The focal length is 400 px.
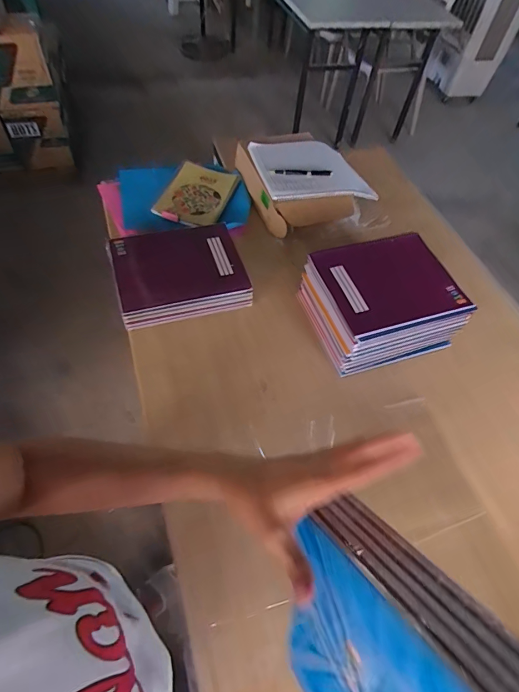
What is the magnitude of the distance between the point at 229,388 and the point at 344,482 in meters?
0.442

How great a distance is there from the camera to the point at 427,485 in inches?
26.38

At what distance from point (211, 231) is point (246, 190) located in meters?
0.238

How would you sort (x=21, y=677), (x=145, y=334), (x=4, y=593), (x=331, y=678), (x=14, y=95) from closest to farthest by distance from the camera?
(x=21, y=677)
(x=4, y=593)
(x=331, y=678)
(x=145, y=334)
(x=14, y=95)

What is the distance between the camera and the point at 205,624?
62.6 cm

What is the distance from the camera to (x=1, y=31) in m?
1.829

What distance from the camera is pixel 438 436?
0.730 metres

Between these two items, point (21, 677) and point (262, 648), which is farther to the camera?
point (262, 648)

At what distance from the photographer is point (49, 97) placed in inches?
87.09

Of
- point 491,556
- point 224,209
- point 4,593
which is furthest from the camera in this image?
point 224,209

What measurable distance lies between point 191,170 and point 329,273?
22.13 inches

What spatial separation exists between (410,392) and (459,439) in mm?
117

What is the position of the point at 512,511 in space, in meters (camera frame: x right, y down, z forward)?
(0.421, 0.276, 0.662)

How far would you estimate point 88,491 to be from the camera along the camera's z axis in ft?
1.151

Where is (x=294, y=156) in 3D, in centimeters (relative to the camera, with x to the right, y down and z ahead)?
(9.1, -48.9, 102.4)

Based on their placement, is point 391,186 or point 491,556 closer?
point 491,556

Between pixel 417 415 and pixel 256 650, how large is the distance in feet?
1.567

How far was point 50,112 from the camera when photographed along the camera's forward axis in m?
2.264

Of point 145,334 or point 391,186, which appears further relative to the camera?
point 391,186

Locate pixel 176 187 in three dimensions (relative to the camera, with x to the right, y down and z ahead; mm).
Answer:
(-224, -429, 1080)

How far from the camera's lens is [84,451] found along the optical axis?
1.209 feet

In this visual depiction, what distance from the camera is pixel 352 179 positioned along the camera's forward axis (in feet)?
3.317

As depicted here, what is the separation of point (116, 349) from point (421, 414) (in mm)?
1727
